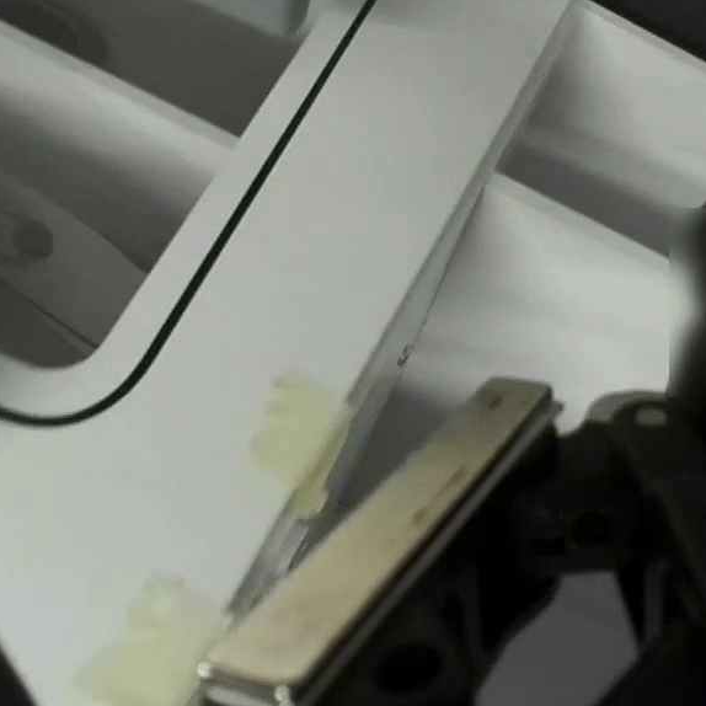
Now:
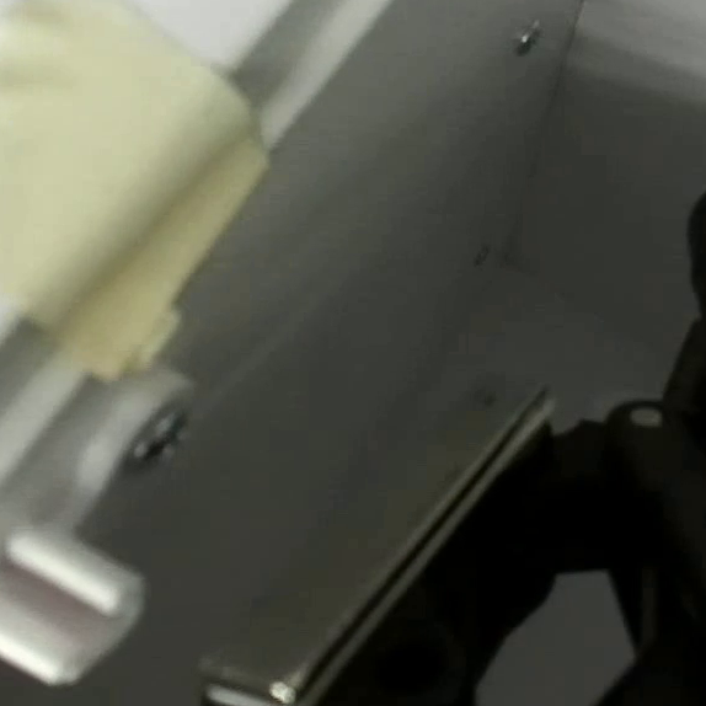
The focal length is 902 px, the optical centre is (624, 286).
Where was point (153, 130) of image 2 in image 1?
[318, 430]
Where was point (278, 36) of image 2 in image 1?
[353, 389]
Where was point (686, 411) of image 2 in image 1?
on the gripper
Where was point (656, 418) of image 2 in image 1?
on the gripper
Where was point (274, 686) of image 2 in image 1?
on the gripper
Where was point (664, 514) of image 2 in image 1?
on the gripper
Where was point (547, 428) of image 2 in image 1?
on the gripper
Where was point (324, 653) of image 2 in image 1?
on the gripper
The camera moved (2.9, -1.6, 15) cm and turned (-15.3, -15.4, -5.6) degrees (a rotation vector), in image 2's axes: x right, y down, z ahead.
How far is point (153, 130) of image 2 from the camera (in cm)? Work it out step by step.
Match in image 1: (318, 430)
Lens distortion: small
Corrected for the turn = (318, 430) rotated by (15.3, 15.4, 5.6) degrees = (573, 168)
Shift in x = 573 − 153 = 420 px
Pixels from centre = 573 − 624 = -51 px
Depth = (focal length × move right − pixels from centre × move ahead) ÷ shift = (902 × 2.9 − (-51) × 15) ÷ 420 = (2615.8 − (-765)) ÷ 420 = 3380.8 ÷ 420 = 8.0 cm
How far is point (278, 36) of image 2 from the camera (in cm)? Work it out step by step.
Match in image 1: (353, 389)
Lens distortion: small
Corrected for the turn = (353, 389) rotated by (15.3, 15.4, 5.6) degrees = (606, 132)
Shift in x = 606 − 278 = 328 px
Pixels from centre = 606 − 624 = -18 px
Depth = (focal length × move right − pixels from centre × move ahead) ÷ shift = (902 × 2.9 − (-18) × 15) ÷ 328 = (2615.8 − (-270)) ÷ 328 = 2885.8 ÷ 328 = 8.8 cm
